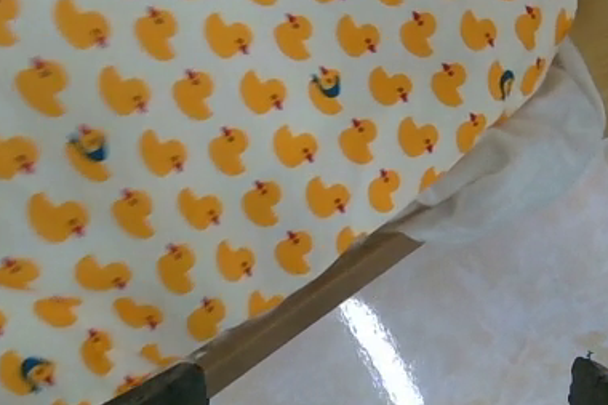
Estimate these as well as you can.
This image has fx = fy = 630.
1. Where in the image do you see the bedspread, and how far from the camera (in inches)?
(149, 120), 8.2 inches
